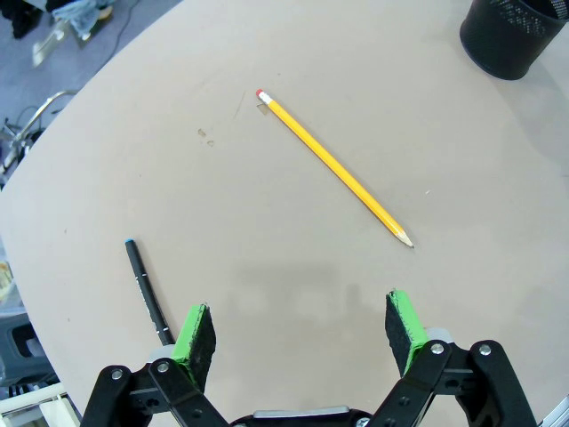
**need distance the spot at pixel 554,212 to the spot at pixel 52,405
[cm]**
144.1 cm

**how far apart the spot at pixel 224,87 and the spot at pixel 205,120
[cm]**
3.6 cm

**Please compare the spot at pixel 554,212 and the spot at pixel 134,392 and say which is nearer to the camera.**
The spot at pixel 134,392

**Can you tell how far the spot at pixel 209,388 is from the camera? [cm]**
25.1 cm

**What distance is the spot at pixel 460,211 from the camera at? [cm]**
23.0 cm

